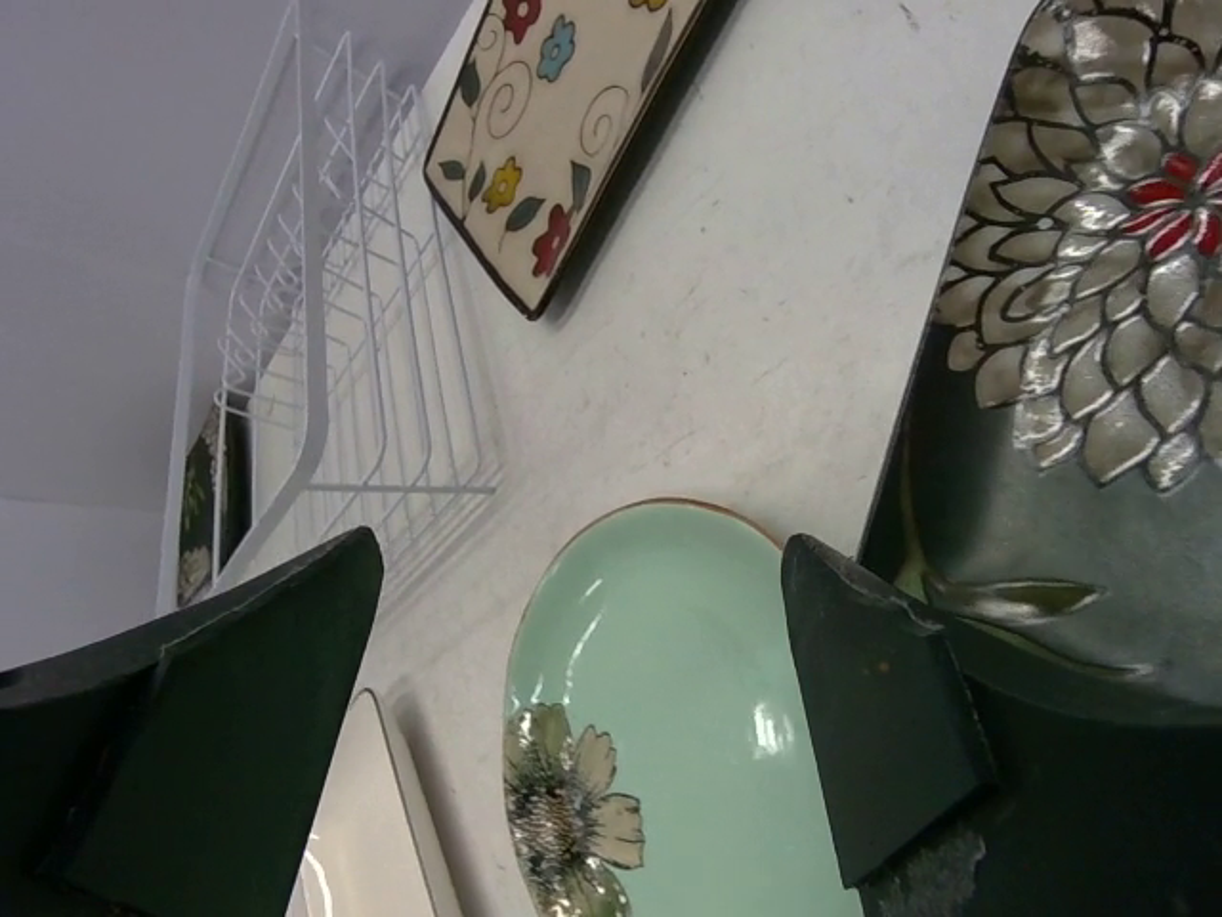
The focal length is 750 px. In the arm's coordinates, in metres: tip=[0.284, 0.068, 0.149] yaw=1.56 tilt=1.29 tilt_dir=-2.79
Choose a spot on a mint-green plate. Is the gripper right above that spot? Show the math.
Mint-green plate: at (663, 797)
Going straight down, the gripper lands at: (922, 588)
Gap right in the picture ≈ -0.109 m
Gap up in the picture ≈ -0.075 m
Picture right, in the arm's axes = (cos(yaw), sin(yaw)) = (cos(1.56), sin(1.56)) = (0.011, 1.000)
Picture up, in the arm's axes = (-sin(yaw), cos(yaw)) = (-1.000, 0.011)
Move = gap right × picture right + gap up × picture up = -0.109 × (0.011, 1.000) + (-0.075) × (-1.000, 0.011) = (0.074, -0.110) m
Target = tip + move = (0.284, 0.068) + (0.074, -0.110) = (0.358, -0.042) m
Distance to move = √(0.074² + (-0.110)²) = 0.133 m
Lined up (within 0.02 m)? 0.133 ≥ 0.02, so no
